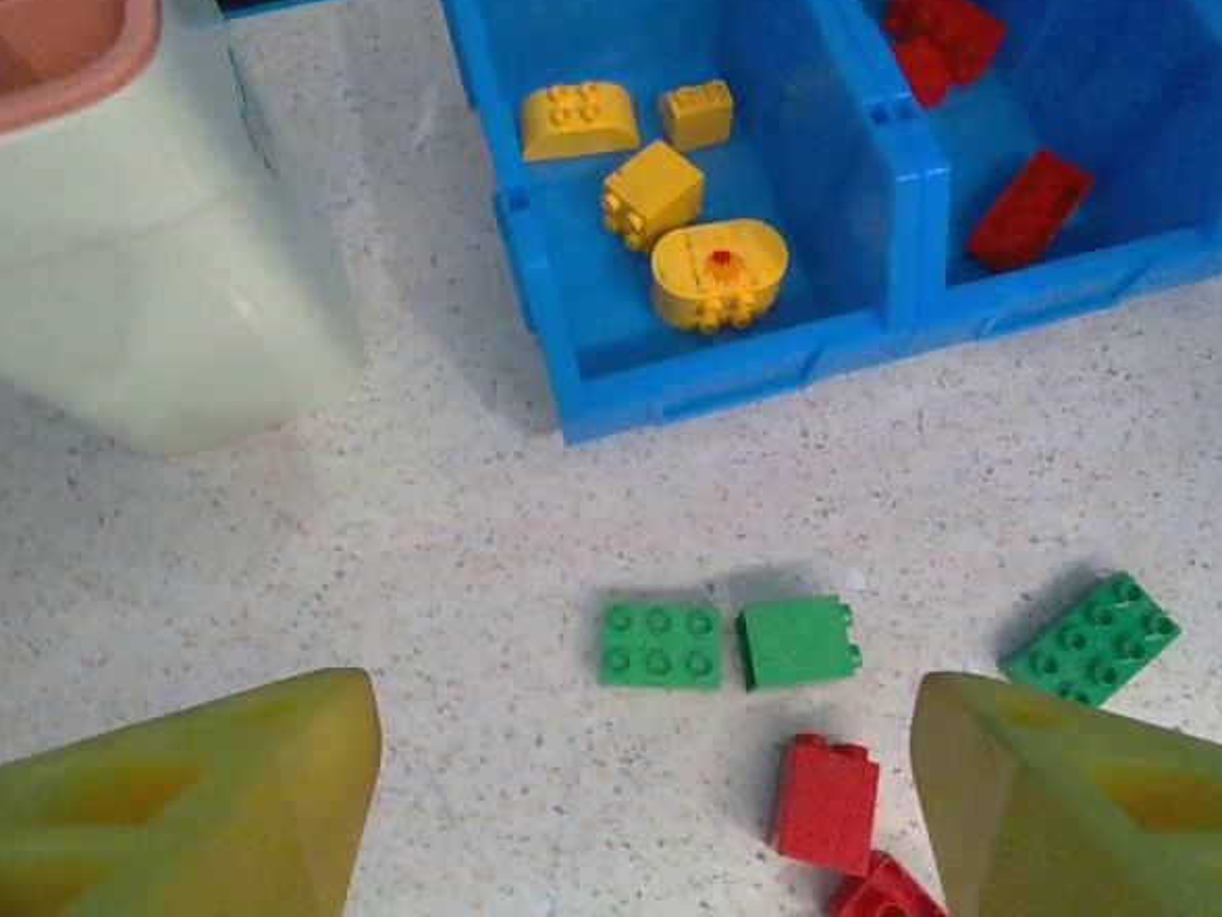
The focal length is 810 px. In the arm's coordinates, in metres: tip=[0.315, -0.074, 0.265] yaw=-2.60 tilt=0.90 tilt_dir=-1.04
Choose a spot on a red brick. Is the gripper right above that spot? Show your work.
Red brick: pixel (821, 803)
Spot straight below the gripper: (633, 762)
Gap right in the image ≈ 0.068 m
Gap up in the image ≈ -0.014 m
Image right, in the arm's axes = (cos(yaw), sin(yaw)) = (cos(-2.60), sin(-2.60)) = (-0.857, -0.516)
Image up, in the arm's axes = (-sin(yaw), cos(yaw)) = (0.516, -0.857)
Move = gap right × image right + gap up × image up = 0.068 × (-0.857, -0.516) + (-0.014) × (0.516, -0.857) = (-0.066, -0.023) m
Goal = tip + move = (0.315, -0.074) + (-0.066, -0.023) = (0.249, -0.097) m
Length of the move = √((-0.066)² + (-0.023)²) = 0.070 m
Lined up (within 0.02 m)? 0.070 ≥ 0.02, so no
